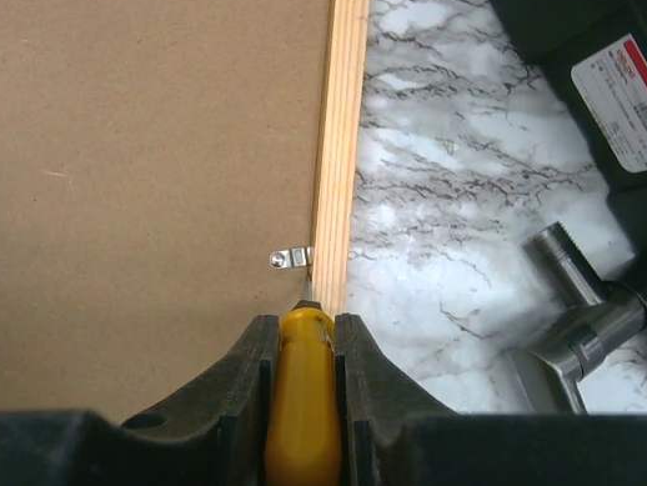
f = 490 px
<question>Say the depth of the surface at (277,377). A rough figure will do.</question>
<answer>From the viewpoint of this photo, the surface at (277,377) is 115 mm away.</answer>
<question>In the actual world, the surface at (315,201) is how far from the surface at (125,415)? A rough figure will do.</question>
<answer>The distance from the surface at (315,201) to the surface at (125,415) is 126 mm.</answer>
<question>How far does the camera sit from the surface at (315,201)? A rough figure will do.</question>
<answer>The distance between the lens and the surface at (315,201) is 219 mm.</answer>
